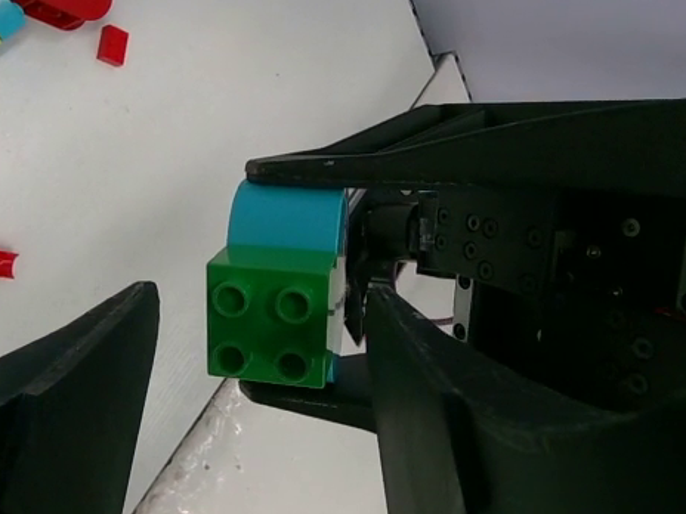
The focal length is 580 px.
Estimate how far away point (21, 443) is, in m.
0.074
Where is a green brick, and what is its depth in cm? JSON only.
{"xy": [274, 299], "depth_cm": 14.4}
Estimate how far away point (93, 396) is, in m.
0.101
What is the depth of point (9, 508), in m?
0.071
